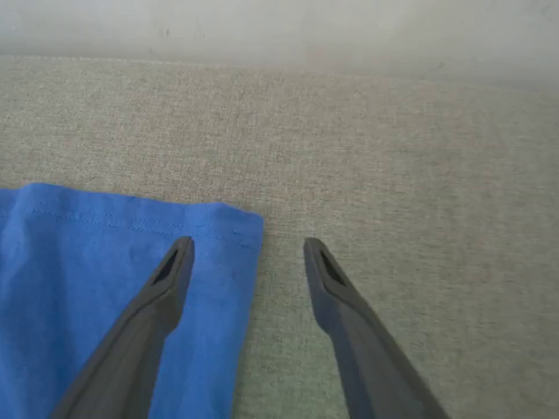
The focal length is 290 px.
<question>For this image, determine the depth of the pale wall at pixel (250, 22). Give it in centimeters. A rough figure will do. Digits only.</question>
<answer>25</answer>
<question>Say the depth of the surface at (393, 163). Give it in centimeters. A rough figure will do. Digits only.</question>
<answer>19</answer>
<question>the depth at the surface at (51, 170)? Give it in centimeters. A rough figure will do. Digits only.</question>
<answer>16</answer>
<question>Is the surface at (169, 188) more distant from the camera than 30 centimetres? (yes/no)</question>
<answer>no</answer>
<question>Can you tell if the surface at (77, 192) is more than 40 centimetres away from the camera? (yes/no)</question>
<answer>no</answer>
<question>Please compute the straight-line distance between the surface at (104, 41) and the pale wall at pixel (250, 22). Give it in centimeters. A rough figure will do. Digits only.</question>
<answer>16</answer>
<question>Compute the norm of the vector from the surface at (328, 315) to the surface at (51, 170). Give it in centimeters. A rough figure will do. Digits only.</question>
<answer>18</answer>
